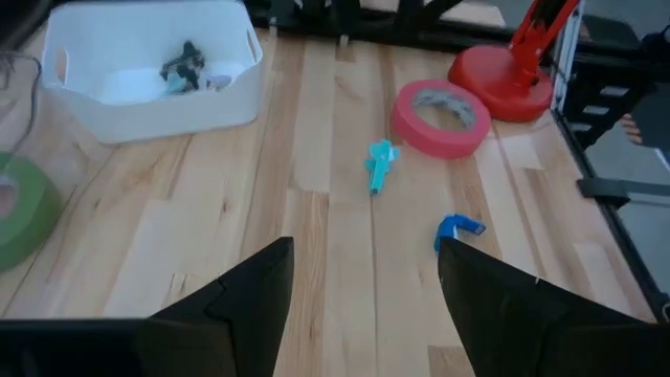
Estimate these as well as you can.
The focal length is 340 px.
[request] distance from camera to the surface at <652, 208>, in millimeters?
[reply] It's 401 millimeters away.
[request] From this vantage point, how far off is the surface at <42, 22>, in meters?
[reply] The camera is 0.458 meters from the surface at <42, 22>.
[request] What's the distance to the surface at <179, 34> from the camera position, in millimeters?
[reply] Its depth is about 406 millimeters.
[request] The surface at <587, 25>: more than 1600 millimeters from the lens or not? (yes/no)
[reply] Yes
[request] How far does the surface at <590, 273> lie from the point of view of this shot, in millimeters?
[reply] Estimated at 340 millimeters.
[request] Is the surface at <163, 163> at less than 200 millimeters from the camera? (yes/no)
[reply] No
